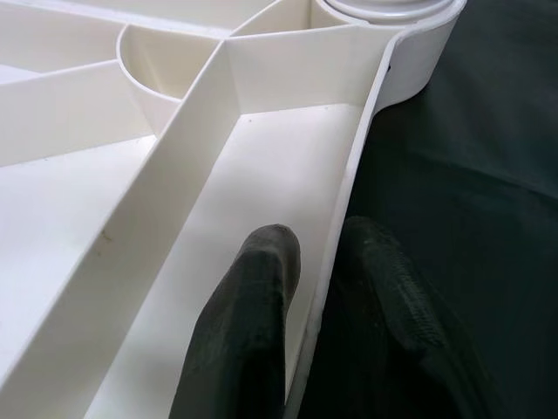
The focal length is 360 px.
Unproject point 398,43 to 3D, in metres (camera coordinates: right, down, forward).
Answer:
(0.048, -0.069, 0.145)

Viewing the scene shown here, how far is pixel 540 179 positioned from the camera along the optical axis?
0.502 feet

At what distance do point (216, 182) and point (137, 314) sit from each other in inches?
2.54

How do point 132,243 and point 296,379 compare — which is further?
point 132,243

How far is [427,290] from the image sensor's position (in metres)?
0.064

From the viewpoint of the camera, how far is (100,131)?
0.182 m

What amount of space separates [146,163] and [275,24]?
0.377 ft

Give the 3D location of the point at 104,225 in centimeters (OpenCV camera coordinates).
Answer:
(-5.3, 0.5, 10.6)

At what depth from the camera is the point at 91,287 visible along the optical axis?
10.8 centimetres

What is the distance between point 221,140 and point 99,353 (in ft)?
0.338

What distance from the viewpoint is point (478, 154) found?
0.164 metres

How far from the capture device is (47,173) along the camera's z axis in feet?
0.598

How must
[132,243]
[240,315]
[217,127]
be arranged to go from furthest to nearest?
[217,127], [132,243], [240,315]

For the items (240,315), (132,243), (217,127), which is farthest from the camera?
(217,127)

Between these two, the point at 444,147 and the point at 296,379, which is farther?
the point at 444,147

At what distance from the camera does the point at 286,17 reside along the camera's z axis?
0.187 meters

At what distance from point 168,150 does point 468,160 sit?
0.434ft

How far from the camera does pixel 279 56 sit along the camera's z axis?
167 mm

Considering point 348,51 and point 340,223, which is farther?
point 348,51

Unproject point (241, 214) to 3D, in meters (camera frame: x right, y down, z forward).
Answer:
(-0.017, 0.002, 0.152)

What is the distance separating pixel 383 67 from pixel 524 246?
0.290 feet

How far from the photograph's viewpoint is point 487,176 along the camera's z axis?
156 millimetres

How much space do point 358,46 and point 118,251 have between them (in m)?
0.128
